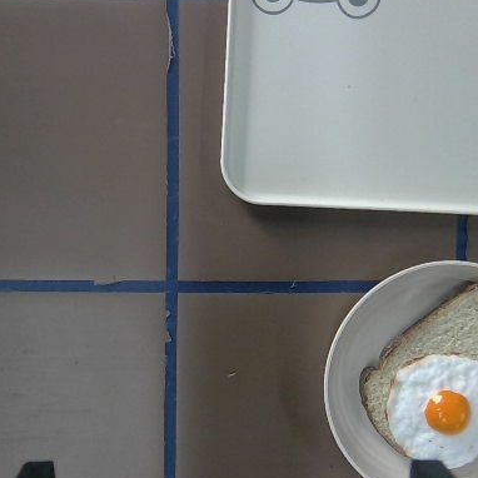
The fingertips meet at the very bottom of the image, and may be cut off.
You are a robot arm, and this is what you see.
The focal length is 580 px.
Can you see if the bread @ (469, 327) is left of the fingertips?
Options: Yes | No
No
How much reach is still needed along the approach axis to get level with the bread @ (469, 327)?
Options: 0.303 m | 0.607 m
0.303 m
